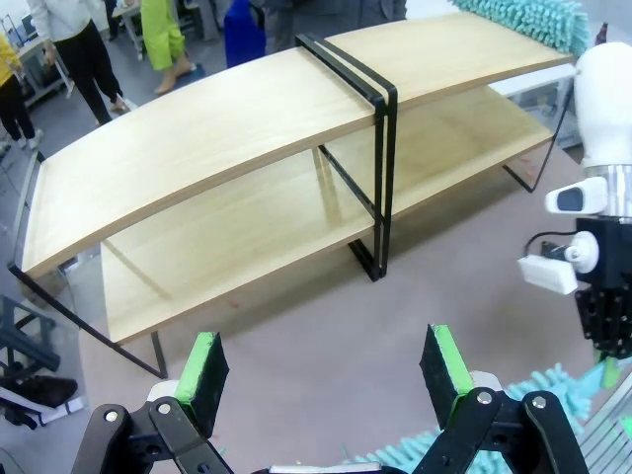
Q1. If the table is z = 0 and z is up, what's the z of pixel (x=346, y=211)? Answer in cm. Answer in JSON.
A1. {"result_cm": 15.7}

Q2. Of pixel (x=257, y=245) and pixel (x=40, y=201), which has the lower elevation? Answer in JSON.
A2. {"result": "pixel (x=257, y=245)"}

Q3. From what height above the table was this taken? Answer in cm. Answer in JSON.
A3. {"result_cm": 54.9}

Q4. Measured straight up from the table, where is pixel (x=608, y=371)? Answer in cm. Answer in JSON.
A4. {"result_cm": 21.9}

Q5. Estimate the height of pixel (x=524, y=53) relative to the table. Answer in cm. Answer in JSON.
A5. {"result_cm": 33.7}

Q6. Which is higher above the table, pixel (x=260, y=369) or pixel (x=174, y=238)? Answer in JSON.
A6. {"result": "pixel (x=174, y=238)"}

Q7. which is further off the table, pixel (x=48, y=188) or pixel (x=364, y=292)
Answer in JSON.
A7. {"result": "pixel (x=48, y=188)"}

